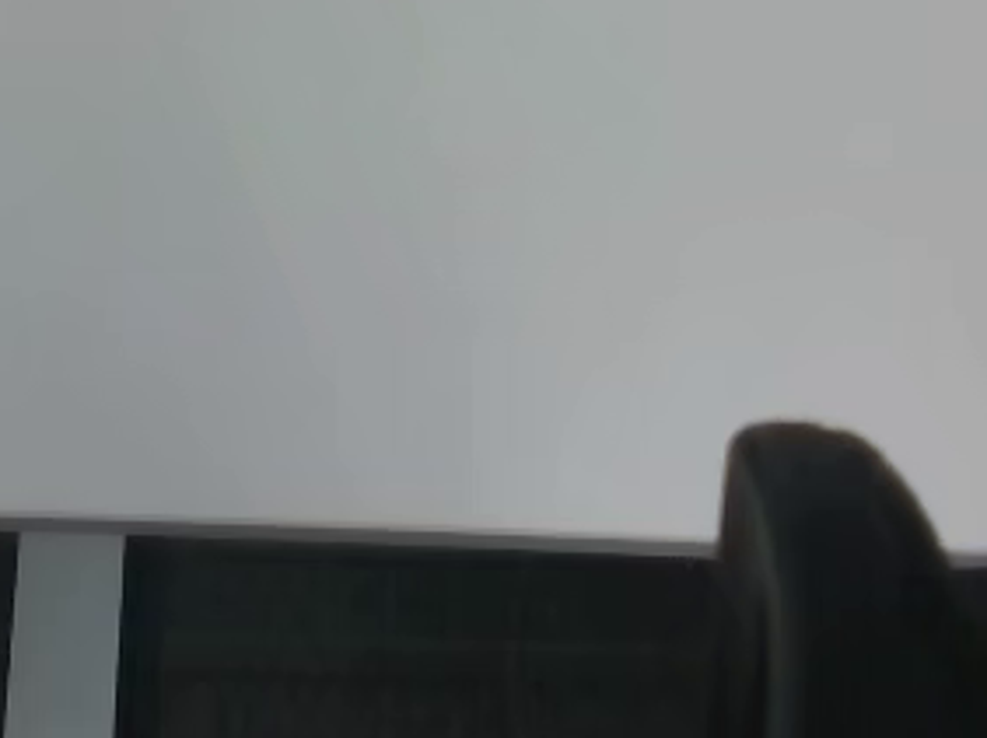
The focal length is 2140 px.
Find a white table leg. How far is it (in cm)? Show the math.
Location: (61, 711)
Opposite edges: (11, 665), (116, 670)
Size in pixels = √((116 - 11)² + (670 - 665)²) = 105 px
Physical size ≈ 6.3 cm
Depth = focal length × physical size / size in pixels = 2140 × 6.3 / 105 = 128.4 cm
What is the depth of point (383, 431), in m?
0.477
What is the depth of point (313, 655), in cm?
130.9
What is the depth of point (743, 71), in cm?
50.9
